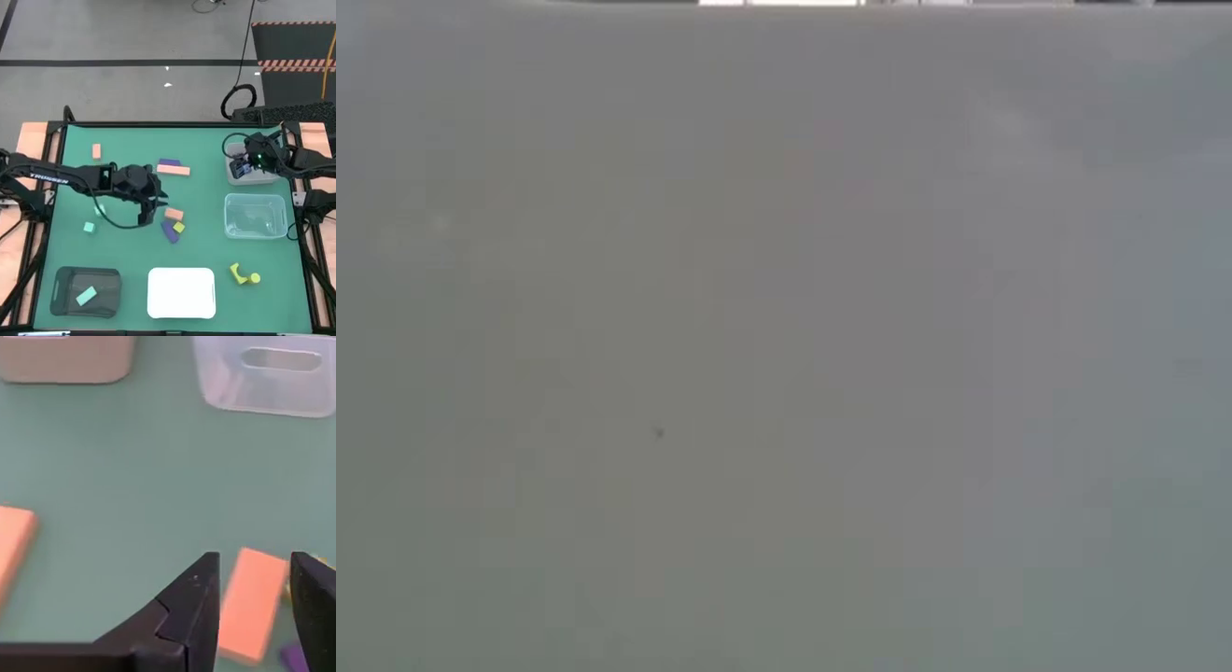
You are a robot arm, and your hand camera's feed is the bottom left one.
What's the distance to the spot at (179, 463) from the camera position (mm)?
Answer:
The camera is 285 mm from the spot at (179, 463).
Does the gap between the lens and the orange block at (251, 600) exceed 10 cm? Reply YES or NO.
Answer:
YES
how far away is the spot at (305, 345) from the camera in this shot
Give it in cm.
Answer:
About 24 cm.
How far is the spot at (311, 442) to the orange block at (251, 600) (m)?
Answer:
~0.15 m
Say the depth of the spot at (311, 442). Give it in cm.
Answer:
About 28 cm from the camera.
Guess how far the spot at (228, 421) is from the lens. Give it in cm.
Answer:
30 cm from the camera.
